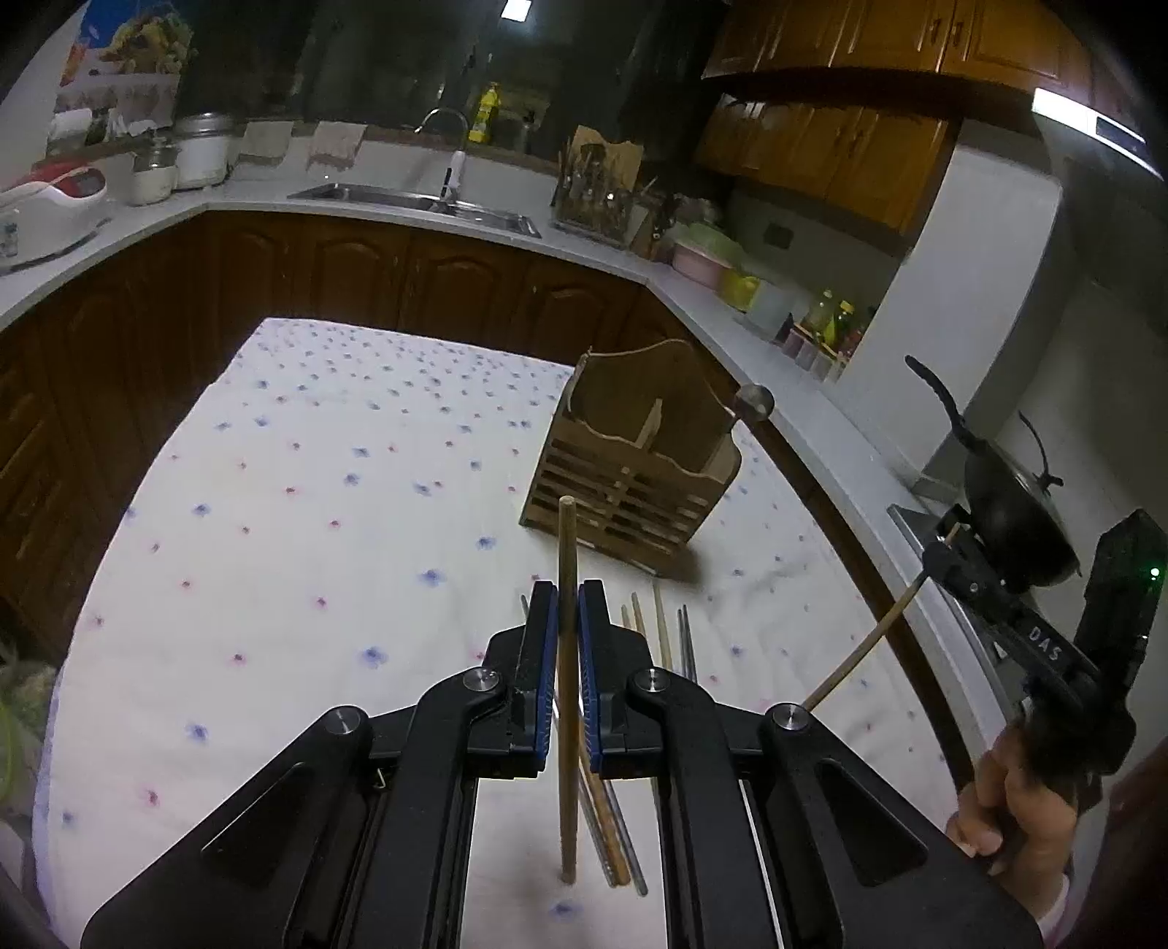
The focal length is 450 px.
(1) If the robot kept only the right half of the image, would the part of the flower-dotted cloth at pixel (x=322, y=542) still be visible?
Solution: no
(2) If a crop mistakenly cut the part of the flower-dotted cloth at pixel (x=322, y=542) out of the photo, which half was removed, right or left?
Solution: left
